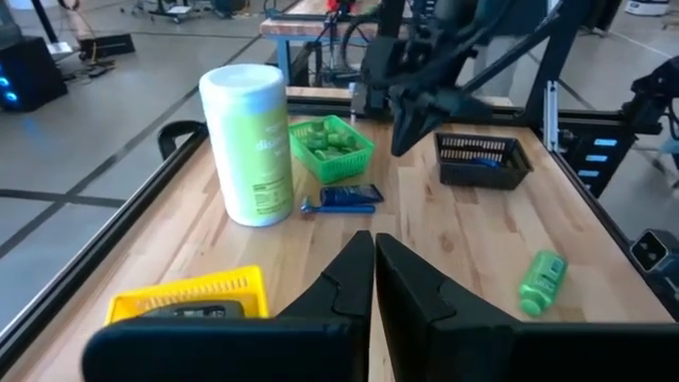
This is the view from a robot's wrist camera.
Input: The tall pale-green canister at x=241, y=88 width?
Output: ~10.1 centimeters
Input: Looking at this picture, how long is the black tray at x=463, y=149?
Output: ~16.4 centimeters
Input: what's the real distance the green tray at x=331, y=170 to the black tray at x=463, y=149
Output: ~26.7 centimeters
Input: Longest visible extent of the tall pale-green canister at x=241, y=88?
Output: ~22.7 centimeters
